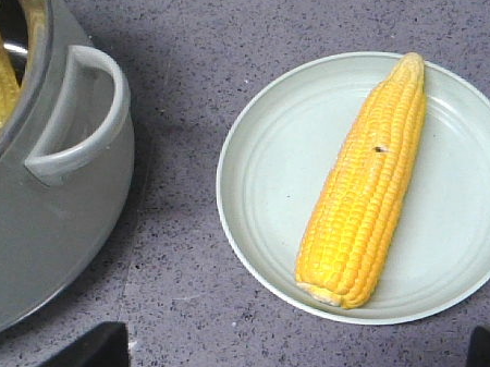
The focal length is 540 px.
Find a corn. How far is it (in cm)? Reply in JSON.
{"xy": [347, 237], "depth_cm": 30.9}
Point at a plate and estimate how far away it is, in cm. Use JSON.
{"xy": [461, 221], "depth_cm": 35.2}
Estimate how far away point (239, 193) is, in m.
0.360
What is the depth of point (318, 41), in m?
0.431
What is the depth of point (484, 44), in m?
0.421
